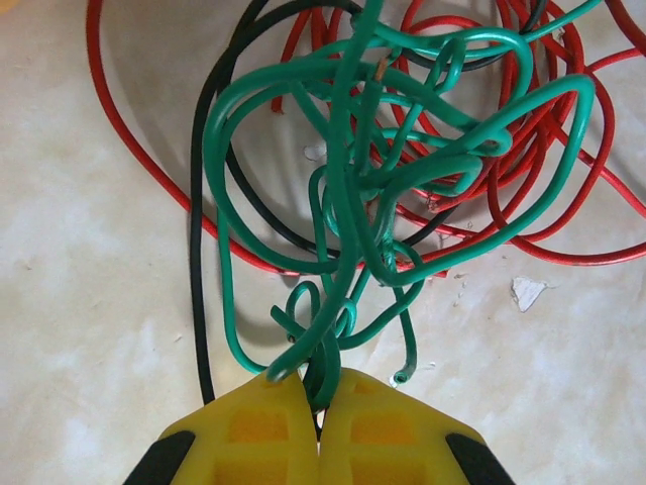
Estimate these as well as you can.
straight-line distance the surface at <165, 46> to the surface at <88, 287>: 7.6 centimetres
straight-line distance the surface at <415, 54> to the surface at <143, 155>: 9.7 centimetres
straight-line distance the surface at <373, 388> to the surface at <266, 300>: 5.3 centimetres
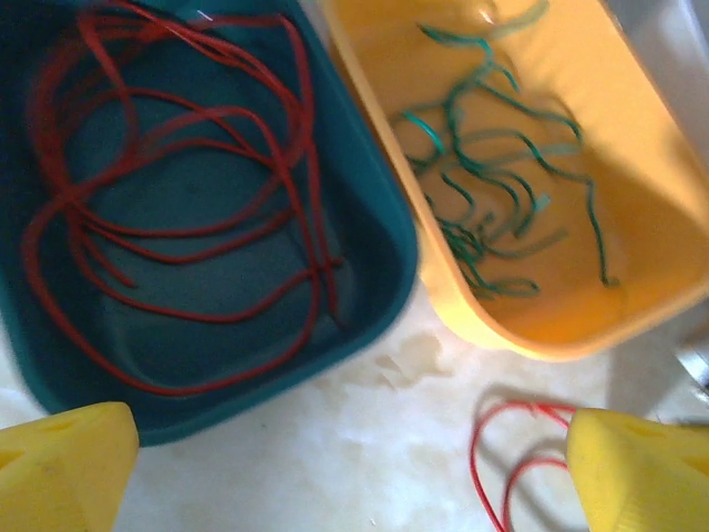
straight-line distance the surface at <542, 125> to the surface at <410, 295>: 18.8 centimetres
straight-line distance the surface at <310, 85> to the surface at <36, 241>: 14.7 centimetres
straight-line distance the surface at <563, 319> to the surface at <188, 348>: 20.8 centimetres
